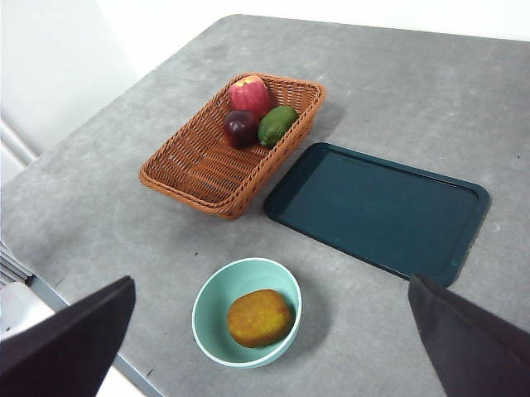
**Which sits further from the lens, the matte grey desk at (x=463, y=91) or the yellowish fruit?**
the matte grey desk

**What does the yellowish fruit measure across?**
around 2.7 inches

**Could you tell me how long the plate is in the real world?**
around 10.5 inches

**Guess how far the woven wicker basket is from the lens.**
around 25.0 inches

